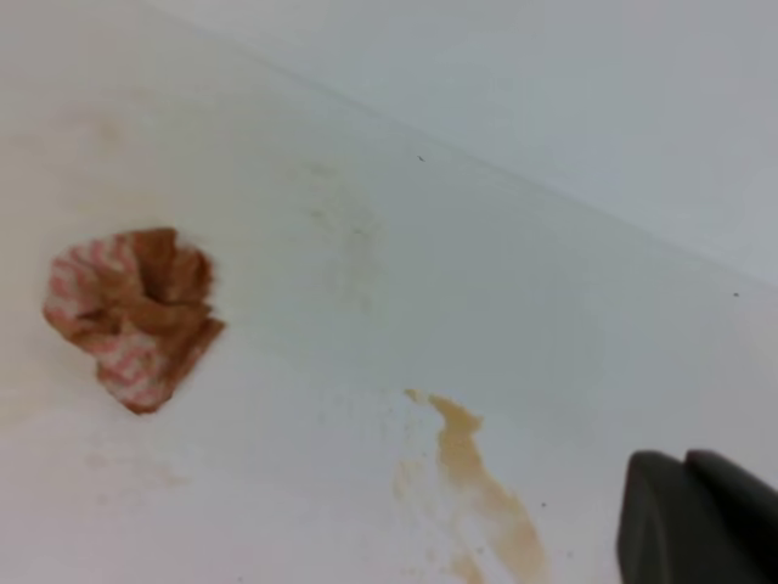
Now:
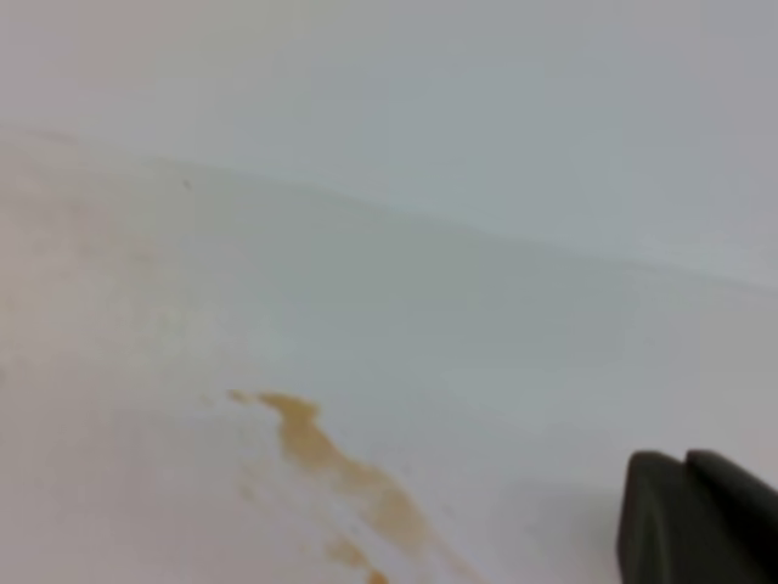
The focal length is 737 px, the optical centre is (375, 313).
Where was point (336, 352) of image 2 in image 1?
[509, 366]
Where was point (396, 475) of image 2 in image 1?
[532, 508]
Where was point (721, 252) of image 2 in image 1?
out of view
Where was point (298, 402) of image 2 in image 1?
[462, 411]
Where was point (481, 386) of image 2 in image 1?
[640, 436]
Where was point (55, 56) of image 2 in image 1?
out of view
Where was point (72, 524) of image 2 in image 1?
[256, 481]
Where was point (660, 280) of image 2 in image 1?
out of view
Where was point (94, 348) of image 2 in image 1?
[301, 315]
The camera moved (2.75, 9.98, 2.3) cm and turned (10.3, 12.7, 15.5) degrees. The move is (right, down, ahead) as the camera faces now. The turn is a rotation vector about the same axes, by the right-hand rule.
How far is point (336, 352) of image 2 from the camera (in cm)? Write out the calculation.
Same point in image 1: (509, 366)
Lens distortion: small
Corrected for the turn = (509, 366) rotated by (-10.3, -12.7, -15.5) degrees = (374, 483)
Parallax in y = 483 − 352 = 131 px
Pixels from centre = 483 − 313 = 170 px
Depth = (focal length × move down − pixels from centre × move ahead) ÷ parallax = (737 × 9.98 − 170 × 2.3) ÷ 131 = (7355.26 − 391) ÷ 131 = 6964.26 ÷ 131 = 53.2 cm
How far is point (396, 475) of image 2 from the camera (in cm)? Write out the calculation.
Same point in image 1: (532, 508)
Lens distortion: small
Corrected for the turn = (532, 508) rotated by (-10.3, -12.7, -15.5) degrees = (438, 619)
Parallax in y = 619 − 475 = 144 px
Pixels from centre = 619 − 313 = 306 px
Depth = (focal length × move down − pixels from centre × move ahead) ÷ parallax = (737 × 9.98 − 306 × 2.3) ÷ 144 = (7355.26 − 703.8) ÷ 144 = 6651.46 ÷ 144 = 46.2 cm
